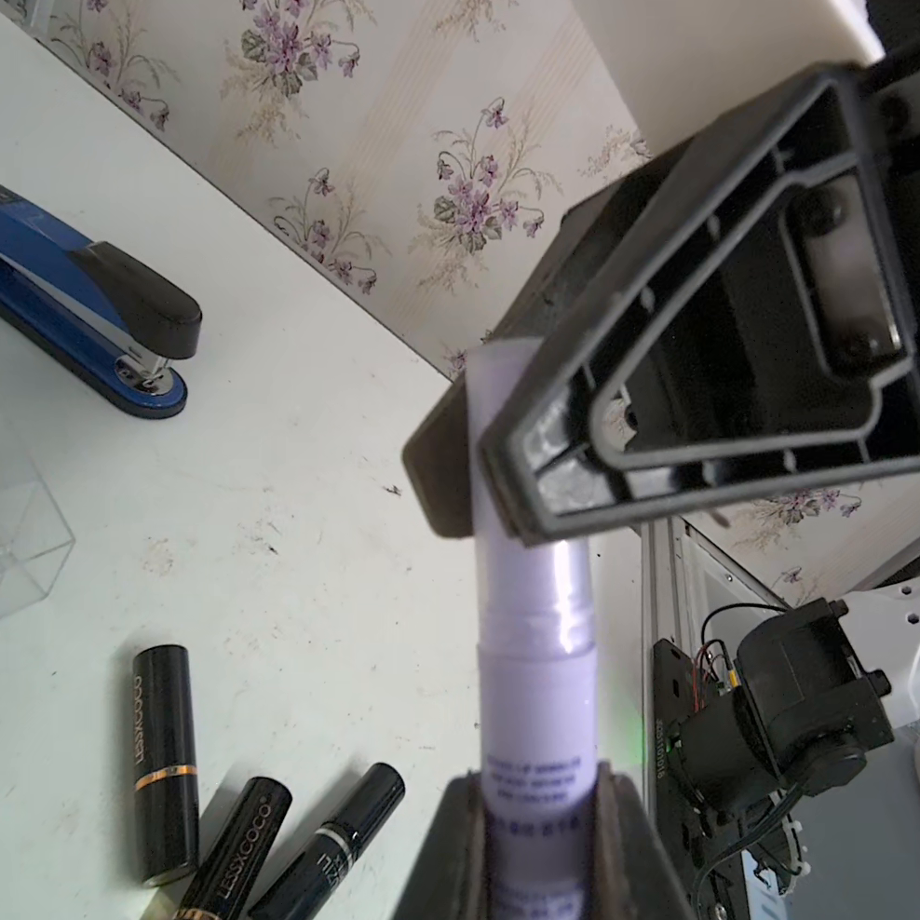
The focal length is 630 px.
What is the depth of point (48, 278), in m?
0.32
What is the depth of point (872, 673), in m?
0.35
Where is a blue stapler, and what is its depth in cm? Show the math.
Location: (113, 320)
Edge pixels: (16, 326), (80, 233)
Size in the image = sqrt((80 - 16)^2 + (326 - 233)^2) = 113 px
True size ≈ 5.6 cm
Depth = focal length * true size / size in the image = 630 * 5.6 / 113 = 31.2 cm
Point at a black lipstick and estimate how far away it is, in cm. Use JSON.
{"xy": [317, 871], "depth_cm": 24.1}
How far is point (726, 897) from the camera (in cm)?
37.8
